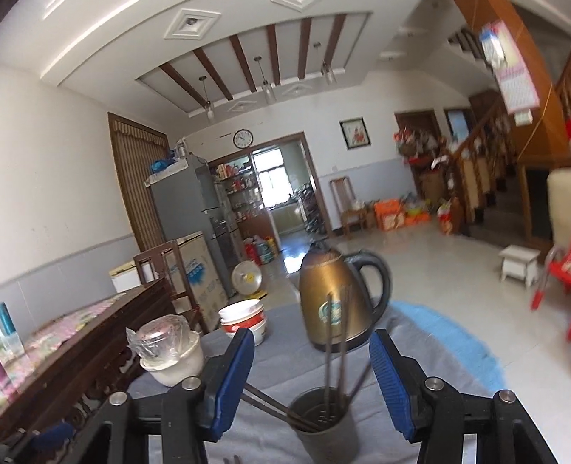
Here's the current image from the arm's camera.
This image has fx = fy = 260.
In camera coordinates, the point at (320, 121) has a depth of 449.5 cm.
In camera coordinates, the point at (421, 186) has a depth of 449.7 cm.
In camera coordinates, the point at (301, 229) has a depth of 513.1 cm.
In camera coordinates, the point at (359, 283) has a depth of 51.9 cm.
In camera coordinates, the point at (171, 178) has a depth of 291.7 cm.
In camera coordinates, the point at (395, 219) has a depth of 397.3 cm.
